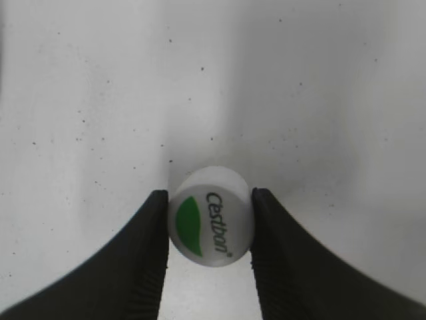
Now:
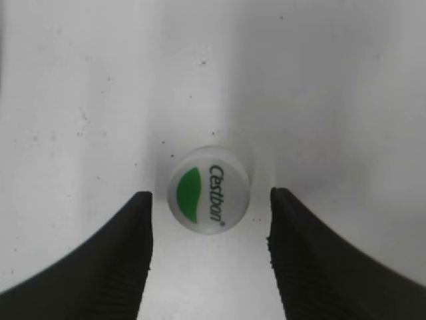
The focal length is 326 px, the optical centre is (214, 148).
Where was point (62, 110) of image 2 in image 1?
[62, 113]
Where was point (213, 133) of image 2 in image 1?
[211, 139]
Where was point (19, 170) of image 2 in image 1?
[18, 173]
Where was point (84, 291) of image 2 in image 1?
on the gripper
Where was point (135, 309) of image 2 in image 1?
on the gripper
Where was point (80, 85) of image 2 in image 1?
[80, 88]
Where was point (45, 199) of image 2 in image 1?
[44, 202]
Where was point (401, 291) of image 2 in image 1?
on the gripper
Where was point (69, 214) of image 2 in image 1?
[68, 217]
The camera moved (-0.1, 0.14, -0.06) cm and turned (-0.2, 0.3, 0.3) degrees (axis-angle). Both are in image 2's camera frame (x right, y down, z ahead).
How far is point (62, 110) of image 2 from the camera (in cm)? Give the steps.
In image 1: (62, 113)
Lens distortion: small
With the camera's turn undone = (62, 113) rotated by (0.2, -0.3, -0.3) degrees = (60, 113)
Shift in y = 113 - 110 = 3 px, too small to triangulate
Estimated depth ≈ 13.5 cm
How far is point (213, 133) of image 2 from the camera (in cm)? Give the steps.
In image 1: (211, 139)
Lens distortion: small
With the camera's turn undone = (211, 139) rotated by (0.2, -0.3, -0.3) degrees = (209, 138)
Shift in y = 138 - 133 = 5 px, too small to triangulate
Estimated depth ≈ 13.0 cm
